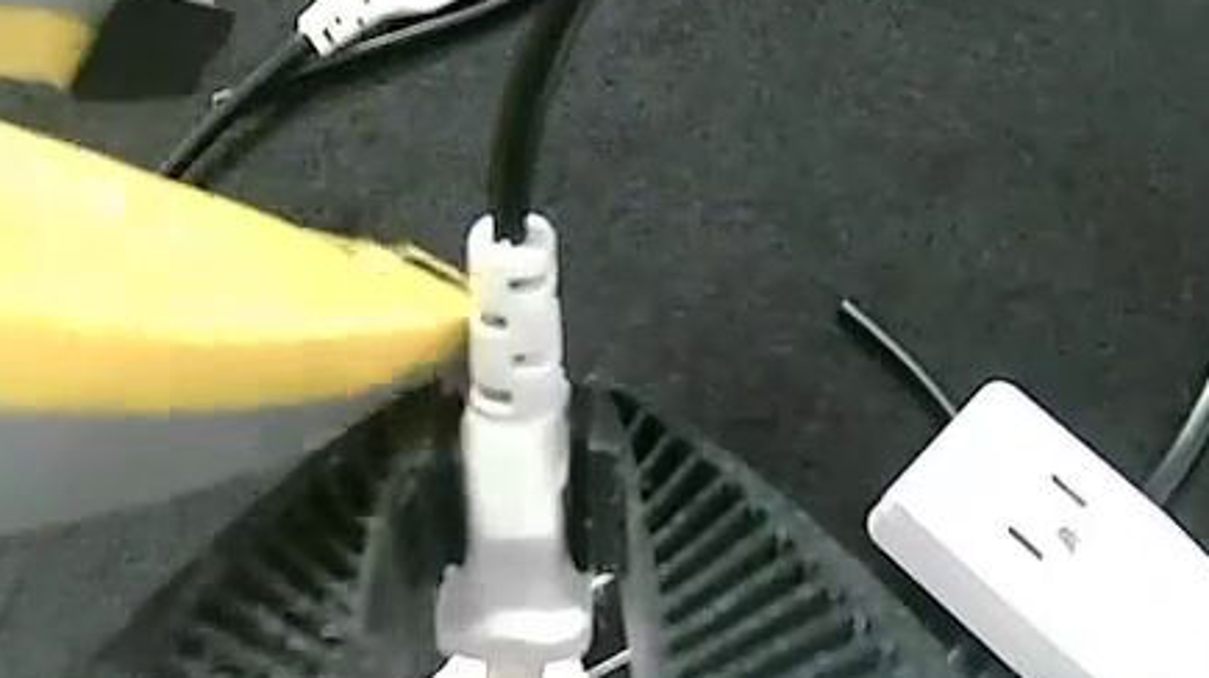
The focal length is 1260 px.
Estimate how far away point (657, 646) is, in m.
0.096
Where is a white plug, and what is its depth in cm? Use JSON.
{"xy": [1013, 523], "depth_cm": 18.9}
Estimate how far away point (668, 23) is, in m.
0.271
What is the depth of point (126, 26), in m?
0.135
